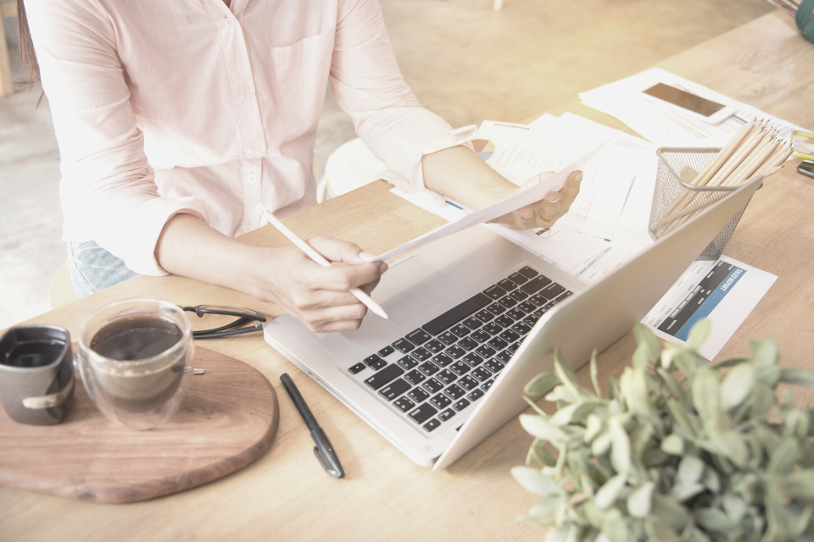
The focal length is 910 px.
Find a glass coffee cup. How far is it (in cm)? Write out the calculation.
Location: (136, 360)
Opposite edges: (136, 299), (136, 428)
Size in pixels = 428 - 299 = 129 px
True size ~ 9.2 cm
Distance from the camera = focal length * true size / size in pixels = 910 * 9.2 / 129 = 64.9 cm
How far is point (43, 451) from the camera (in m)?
0.645
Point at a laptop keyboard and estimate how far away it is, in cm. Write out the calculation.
Location: (458, 351)
Opposite edges: (385, 401), (556, 283)
Size in pixels = sqrt((556 - 385)**2 + (401 - 283)**2) = 208 px
True size ~ 17.3 cm
Distance from the camera = focal length * true size / size in pixels = 910 * 17.3 / 208 = 75.7 cm
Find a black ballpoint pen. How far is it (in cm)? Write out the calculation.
Location: (315, 431)
Opposite edges: (283, 373), (339, 477)
Size in pixels = sqrt((339 - 283)**2 + (477 - 373)**2) = 118 px
True size ~ 8.9 cm
Distance from the camera = focal length * true size / size in pixels = 910 * 8.9 / 118 = 68.6 cm
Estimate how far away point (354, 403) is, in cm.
70.6
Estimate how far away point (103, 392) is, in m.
0.635
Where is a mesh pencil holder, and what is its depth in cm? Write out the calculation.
Location: (687, 196)
Opposite edges: (669, 147), (711, 259)
Size in pixels = sqrt((711 - 669)**2 + (259 - 147)**2) = 120 px
True size ~ 12.3 cm
Distance from the camera = focal length * true size / size in pixels = 910 * 12.3 / 120 = 93.3 cm
